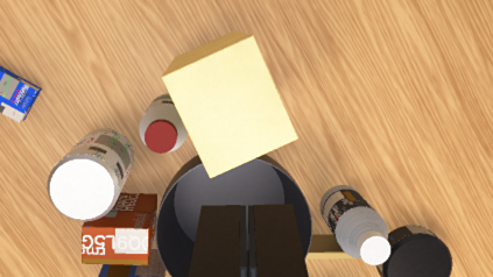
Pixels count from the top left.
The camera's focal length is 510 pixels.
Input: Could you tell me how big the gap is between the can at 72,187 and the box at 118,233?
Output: 11 mm
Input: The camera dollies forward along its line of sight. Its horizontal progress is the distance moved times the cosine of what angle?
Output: 76 deg
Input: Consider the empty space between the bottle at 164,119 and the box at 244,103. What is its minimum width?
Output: 10 mm
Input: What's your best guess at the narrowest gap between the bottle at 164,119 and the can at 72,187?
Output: 30 mm
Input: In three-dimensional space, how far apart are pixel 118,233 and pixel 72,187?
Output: 67 mm
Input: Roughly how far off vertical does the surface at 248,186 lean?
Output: 90 deg
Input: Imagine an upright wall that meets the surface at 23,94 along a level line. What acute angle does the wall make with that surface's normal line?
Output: 0 deg
